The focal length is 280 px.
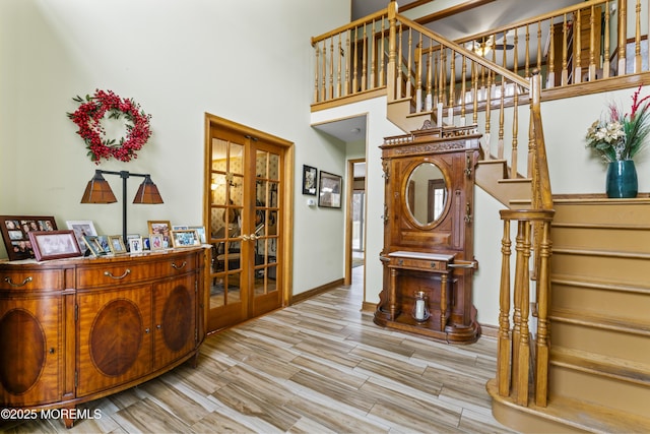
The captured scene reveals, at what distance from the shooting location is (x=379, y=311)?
311 cm

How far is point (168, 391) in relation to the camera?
1.88m

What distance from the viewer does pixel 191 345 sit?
2104mm

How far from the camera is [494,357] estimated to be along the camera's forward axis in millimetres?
2371

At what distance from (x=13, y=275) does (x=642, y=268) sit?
11.7ft

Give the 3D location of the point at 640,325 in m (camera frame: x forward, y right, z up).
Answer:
(1.55, 1.74, -0.60)

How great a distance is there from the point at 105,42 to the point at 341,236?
365 centimetres

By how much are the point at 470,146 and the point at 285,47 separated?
2517 mm

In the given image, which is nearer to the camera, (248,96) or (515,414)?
(515,414)

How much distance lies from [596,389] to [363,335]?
5.60 ft

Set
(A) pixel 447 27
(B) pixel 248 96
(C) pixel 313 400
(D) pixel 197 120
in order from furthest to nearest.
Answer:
(A) pixel 447 27, (B) pixel 248 96, (D) pixel 197 120, (C) pixel 313 400

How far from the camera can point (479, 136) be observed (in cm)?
274

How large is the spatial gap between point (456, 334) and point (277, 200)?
2.45m

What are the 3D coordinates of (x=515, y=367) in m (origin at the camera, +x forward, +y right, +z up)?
(1.58, 1.07, -0.84)

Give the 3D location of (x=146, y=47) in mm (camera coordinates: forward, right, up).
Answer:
(2230, -1410, 1341)

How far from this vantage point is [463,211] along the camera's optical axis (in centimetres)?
283

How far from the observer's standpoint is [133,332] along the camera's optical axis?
5.67 feet

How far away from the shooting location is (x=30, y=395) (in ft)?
4.86

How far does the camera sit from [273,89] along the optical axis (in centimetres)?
338

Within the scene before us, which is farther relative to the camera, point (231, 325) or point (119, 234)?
point (231, 325)

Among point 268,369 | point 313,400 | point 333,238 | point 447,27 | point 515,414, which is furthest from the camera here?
point 447,27

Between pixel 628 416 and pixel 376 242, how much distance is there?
2.34 m

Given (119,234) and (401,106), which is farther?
(401,106)
